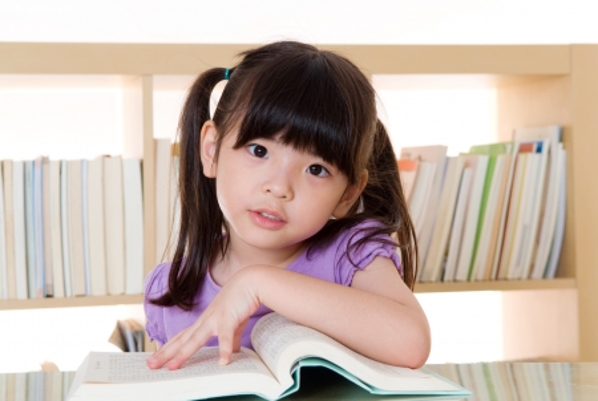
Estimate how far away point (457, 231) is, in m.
2.210
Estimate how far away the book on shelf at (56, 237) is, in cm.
208.4
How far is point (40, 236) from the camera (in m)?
2.081
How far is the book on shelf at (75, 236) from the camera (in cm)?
209.2
